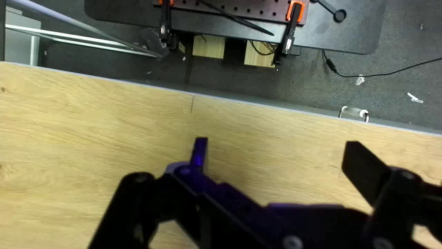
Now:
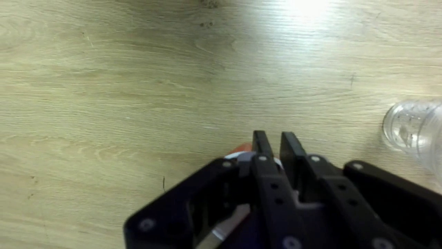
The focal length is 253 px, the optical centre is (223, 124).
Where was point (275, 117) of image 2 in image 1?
out of view
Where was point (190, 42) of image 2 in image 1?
hidden
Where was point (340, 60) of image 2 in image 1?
hidden
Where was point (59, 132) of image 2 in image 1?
out of view
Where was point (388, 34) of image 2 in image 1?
hidden
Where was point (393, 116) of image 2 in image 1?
out of view
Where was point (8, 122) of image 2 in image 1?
out of view
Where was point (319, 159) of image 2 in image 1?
on the gripper
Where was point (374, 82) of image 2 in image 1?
out of view
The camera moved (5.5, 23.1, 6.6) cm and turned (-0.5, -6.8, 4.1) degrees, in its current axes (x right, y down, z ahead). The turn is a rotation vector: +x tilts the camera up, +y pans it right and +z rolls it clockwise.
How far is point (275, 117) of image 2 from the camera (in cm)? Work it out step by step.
Match in image 1: out of view, so can't triangulate
Depth: about 33.4 cm
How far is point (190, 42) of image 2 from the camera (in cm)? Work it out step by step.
Match in image 1: hidden, so can't triangulate
Depth: about 33.5 cm
